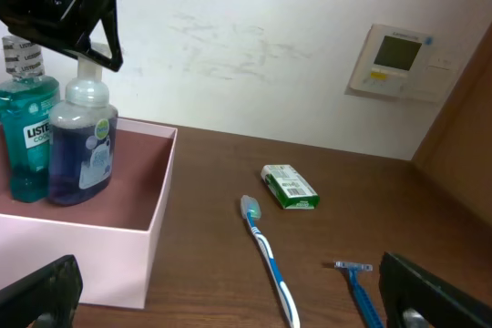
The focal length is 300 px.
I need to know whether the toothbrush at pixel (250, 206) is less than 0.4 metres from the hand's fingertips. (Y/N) Y
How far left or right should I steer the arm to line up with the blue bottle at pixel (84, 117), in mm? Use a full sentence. For the fingers to line up with the blue bottle at pixel (84, 117), the hand should shift 141 millimetres left.
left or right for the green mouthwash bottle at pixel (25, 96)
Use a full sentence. Relative to my fingers, the green mouthwash bottle at pixel (25, 96) is on my left.
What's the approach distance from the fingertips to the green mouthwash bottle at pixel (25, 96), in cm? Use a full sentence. The gripper's remaining advance to be level with the green mouthwash bottle at pixel (25, 96) is 21.3 centimetres.
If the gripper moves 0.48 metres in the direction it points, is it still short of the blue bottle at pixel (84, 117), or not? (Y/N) N
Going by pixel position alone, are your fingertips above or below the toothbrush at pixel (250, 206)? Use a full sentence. In the image, the fingertips are below the toothbrush at pixel (250, 206).
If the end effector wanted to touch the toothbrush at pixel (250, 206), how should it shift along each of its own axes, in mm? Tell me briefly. Shift 35 millimetres right, 144 millimetres down and 262 millimetres forward.
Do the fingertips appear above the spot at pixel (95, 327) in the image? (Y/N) Y.
